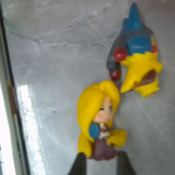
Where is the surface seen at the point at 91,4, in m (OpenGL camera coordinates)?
(0.004, 0.083, -0.190)

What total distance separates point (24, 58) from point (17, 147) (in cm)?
7.6

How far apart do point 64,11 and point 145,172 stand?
0.163m

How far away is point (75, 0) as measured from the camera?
19.2 centimetres

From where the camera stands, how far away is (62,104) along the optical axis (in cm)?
18.5

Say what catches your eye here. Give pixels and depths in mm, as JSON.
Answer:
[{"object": "yellow-haired plastic figurine", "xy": [98, 106], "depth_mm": 149}]

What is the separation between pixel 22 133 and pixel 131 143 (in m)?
0.099

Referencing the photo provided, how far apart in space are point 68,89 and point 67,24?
62mm

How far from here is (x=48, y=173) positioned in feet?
0.597

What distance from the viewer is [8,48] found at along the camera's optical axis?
0.191 meters

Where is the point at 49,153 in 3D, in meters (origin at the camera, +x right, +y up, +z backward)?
(-0.033, -0.052, -0.183)

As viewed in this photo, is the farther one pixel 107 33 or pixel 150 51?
pixel 107 33

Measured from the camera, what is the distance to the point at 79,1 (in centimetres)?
19.1

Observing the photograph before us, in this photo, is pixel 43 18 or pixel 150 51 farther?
pixel 43 18

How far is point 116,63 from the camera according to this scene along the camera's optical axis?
0.167 m

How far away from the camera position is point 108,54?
187mm

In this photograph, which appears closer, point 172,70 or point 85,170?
point 85,170

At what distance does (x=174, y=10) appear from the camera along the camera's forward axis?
0.614 feet
